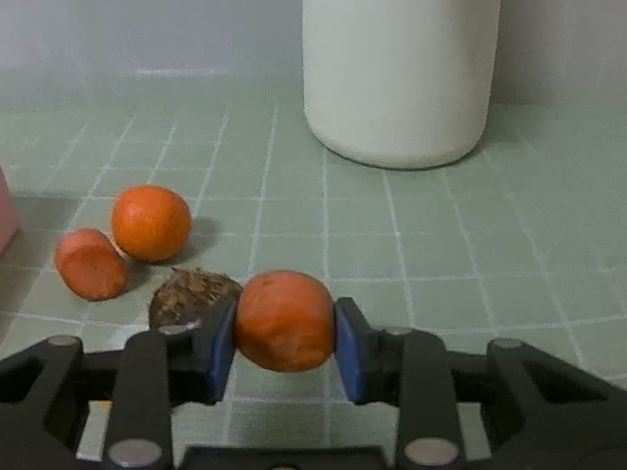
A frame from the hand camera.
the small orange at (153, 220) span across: 4 cm.
